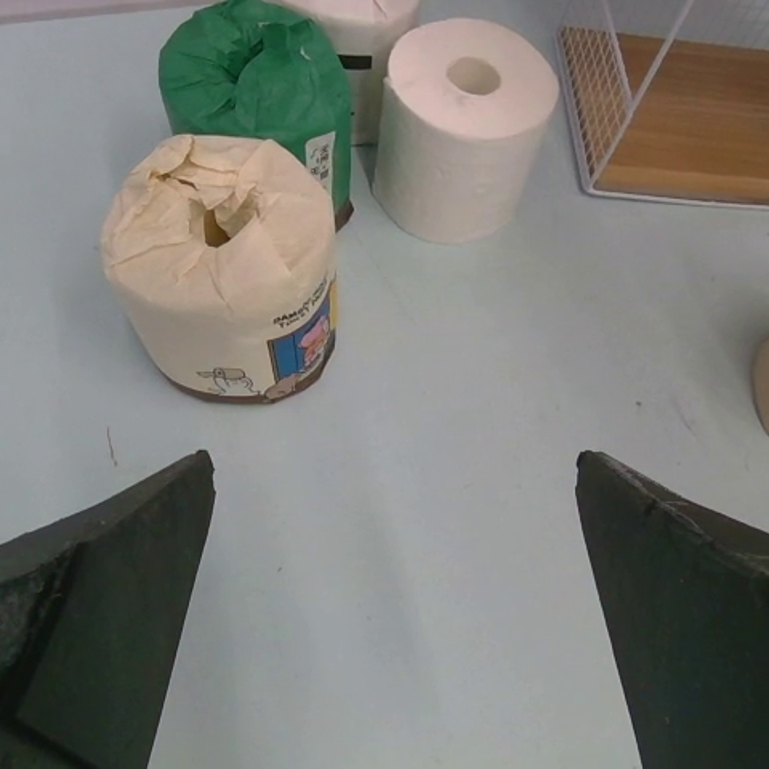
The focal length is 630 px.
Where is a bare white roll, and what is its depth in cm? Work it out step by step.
Position in the image: (470, 92)
Opposite edges: (383, 102), (533, 159)
Size in the image = √((533 − 383)² + (159 − 102)²) = 160 px
True size ≈ 10.2 cm
Distance from the camera = focal length × true size ÷ size in the image = 630 × 10.2 ÷ 160 = 40.2 cm
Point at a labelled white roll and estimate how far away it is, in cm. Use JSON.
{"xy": [364, 28], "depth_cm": 39.7}
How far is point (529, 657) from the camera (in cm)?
34.4
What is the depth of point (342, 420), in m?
0.39
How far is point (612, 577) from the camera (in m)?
0.12
